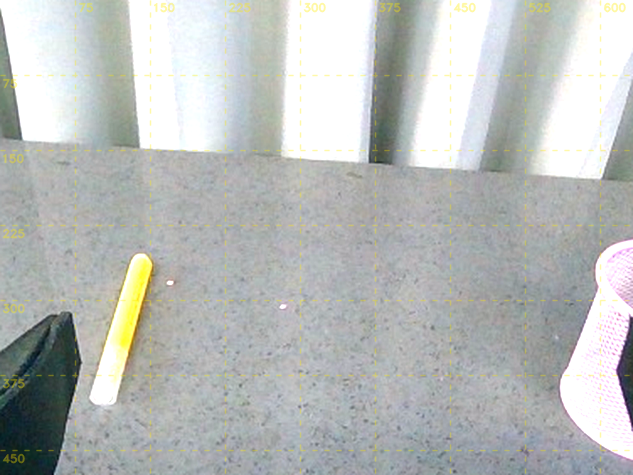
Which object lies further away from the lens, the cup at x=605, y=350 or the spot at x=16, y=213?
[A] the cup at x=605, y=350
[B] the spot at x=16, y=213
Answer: [B]
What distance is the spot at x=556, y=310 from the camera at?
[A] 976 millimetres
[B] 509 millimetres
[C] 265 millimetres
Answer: [B]
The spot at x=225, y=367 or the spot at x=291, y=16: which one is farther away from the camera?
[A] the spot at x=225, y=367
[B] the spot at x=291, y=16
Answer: [B]
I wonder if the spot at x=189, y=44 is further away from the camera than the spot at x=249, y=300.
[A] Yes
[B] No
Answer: [A]
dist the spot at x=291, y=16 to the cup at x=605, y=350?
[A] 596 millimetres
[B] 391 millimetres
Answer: [B]
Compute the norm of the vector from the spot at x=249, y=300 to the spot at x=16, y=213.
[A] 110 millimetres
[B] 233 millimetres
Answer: [B]
